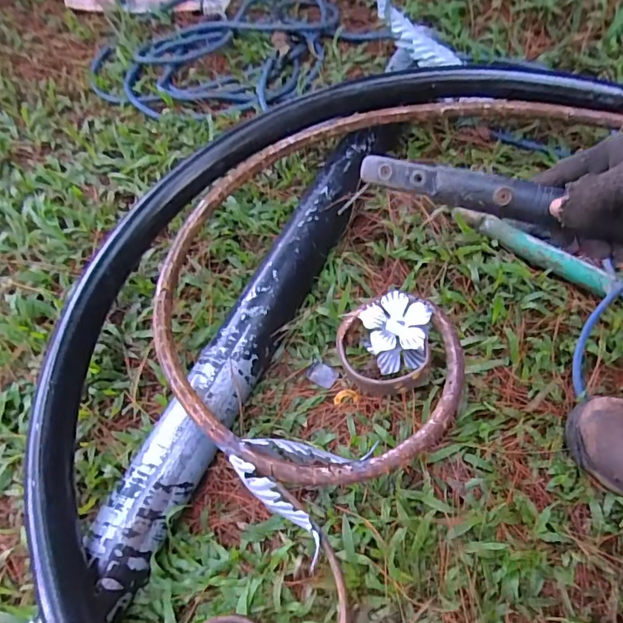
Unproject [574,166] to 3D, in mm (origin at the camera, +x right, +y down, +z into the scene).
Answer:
(239, -127, 421)

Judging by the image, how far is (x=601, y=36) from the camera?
0.857 meters

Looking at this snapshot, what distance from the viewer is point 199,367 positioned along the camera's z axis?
58.3cm

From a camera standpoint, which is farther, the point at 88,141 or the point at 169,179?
the point at 88,141

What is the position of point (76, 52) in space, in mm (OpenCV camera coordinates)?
(-432, -472, 1064)

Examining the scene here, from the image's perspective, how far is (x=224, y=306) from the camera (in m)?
0.685

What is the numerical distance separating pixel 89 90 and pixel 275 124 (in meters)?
0.447

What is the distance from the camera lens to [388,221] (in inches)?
27.80

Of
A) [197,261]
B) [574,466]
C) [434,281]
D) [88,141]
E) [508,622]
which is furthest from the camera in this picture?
[88,141]

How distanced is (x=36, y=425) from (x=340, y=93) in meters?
0.601

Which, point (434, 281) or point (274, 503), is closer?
point (274, 503)

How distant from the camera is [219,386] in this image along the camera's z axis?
566 millimetres

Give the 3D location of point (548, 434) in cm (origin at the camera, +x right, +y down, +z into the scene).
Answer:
(29.5, 15.4, 53.1)

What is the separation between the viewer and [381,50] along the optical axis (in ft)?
3.104

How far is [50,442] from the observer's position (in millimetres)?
517

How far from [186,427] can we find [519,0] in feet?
3.175

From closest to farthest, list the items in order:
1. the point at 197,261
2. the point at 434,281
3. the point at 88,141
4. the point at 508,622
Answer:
the point at 508,622 → the point at 434,281 → the point at 197,261 → the point at 88,141

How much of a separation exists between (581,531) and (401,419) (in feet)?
0.789

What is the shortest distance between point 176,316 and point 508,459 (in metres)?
0.480

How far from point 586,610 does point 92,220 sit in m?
0.859

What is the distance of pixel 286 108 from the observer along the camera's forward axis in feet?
2.490

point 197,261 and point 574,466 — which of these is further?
point 197,261

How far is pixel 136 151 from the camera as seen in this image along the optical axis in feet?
2.922
